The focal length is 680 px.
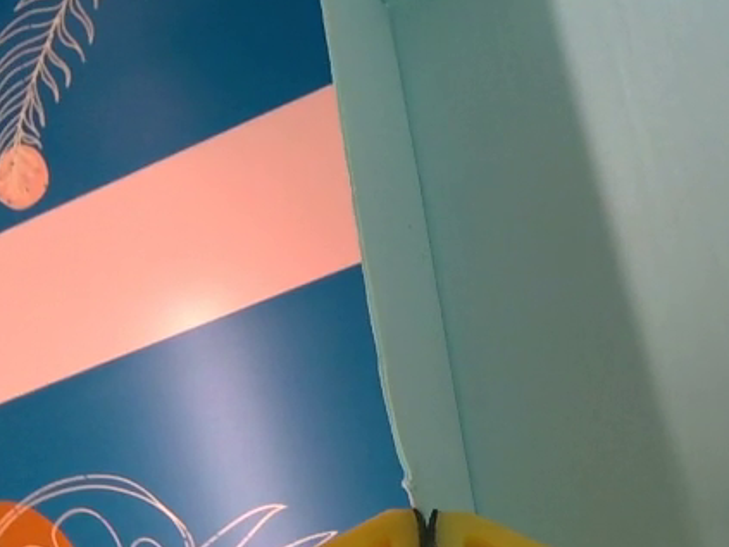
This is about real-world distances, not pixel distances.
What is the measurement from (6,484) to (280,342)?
0.798 feet

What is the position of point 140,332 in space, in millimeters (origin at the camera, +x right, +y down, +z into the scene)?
(-158, 42, 494)

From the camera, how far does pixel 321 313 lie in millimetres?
455

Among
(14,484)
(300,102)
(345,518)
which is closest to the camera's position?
(345,518)

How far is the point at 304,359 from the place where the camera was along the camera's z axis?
45.5 centimetres

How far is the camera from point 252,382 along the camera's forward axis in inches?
18.28

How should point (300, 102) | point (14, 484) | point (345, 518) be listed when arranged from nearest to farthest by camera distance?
point (345, 518) < point (300, 102) < point (14, 484)

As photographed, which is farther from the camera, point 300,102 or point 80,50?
point 80,50

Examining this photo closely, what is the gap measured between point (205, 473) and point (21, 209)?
248 mm

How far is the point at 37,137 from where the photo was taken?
53.8cm

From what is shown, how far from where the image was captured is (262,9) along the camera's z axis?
0.493m

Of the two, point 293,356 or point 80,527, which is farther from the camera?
point 80,527

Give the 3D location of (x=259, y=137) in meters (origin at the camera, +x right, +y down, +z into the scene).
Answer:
(-0.072, -0.094, 0.482)

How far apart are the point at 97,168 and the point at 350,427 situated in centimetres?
26.9

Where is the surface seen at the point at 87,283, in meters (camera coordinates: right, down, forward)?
(-0.201, 0.008, 0.511)

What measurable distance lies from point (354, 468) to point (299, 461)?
38 mm

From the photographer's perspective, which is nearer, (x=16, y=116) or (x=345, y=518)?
(x=345, y=518)

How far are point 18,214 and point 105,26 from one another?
0.157 metres

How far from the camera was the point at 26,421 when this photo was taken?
516 mm

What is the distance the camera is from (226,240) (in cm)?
48.1

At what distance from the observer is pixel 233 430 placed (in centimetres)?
46.5

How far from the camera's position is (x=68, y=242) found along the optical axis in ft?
1.705

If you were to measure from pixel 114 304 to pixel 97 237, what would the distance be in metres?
0.052
